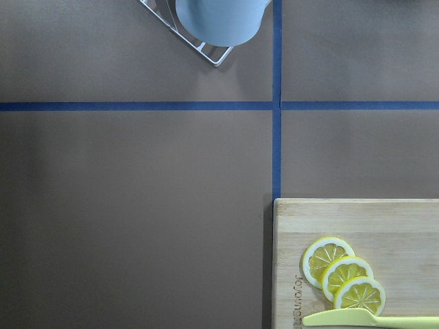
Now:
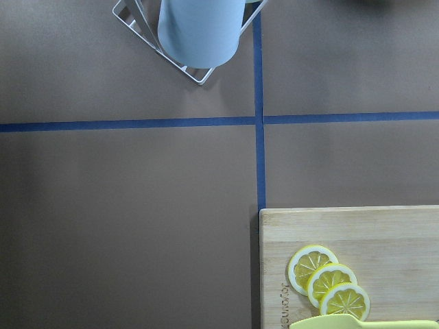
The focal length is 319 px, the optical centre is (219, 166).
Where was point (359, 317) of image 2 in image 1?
[374, 312]
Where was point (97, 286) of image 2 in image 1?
[104, 273]
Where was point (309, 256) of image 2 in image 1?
[324, 248]
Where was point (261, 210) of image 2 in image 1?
[276, 200]
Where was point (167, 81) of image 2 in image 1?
[181, 62]
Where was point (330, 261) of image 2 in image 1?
[346, 254]
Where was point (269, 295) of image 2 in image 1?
[282, 287]
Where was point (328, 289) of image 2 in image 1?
[343, 283]
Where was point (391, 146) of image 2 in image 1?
[413, 136]
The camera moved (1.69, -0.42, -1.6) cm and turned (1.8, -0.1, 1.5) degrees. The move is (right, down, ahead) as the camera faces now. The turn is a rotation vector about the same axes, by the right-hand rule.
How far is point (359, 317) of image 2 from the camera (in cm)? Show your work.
Match in image 1: (374, 312)
Lens distortion: small
Corrected for the turn = (374, 312) rotated by (-1.8, 0.1, -1.5) degrees = (381, 320)
Shift in x = 381 - 359 = 22 px
Pixels from centre = 381 - 219 = 162 px
Depth = (focal length * move right - pixels from centre * move ahead) / shift = (319 * 1.69 - 162 * (-1.6)) / 22 = (539.11 - (-259.2)) / 22 = 798.31 / 22 = 36.3 cm
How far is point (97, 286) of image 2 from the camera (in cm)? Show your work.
Match in image 1: (104, 273)
Lens distortion: small
Corrected for the turn = (104, 273) rotated by (-1.8, 0.1, -1.5) degrees = (106, 287)
Shift in x = 106 - 97 = 9 px, too small to triangulate
Estimated depth ≈ 38.1 cm
